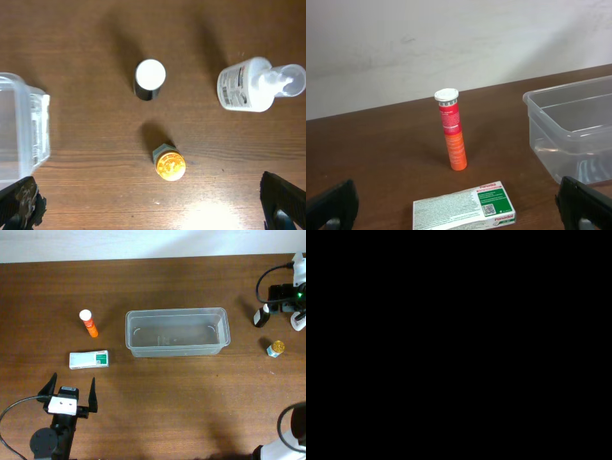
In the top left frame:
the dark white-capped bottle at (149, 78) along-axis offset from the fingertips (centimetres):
14.1
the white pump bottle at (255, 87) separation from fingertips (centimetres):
19.7
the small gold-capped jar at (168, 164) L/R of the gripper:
right
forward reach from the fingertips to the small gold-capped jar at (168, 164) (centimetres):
15.7
